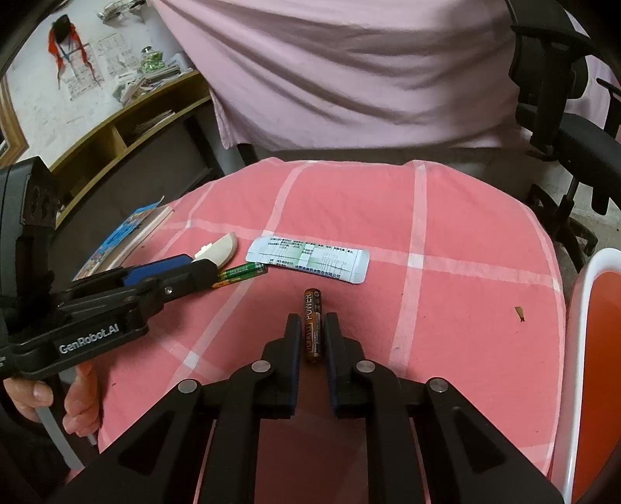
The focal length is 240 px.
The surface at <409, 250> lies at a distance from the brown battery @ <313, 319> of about 0.071 m.
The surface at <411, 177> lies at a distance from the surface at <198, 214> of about 0.200 m.
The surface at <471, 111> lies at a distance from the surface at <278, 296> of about 0.864 m.
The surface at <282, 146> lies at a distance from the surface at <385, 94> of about 0.456 m.
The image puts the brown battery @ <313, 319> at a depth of 0.116 m.
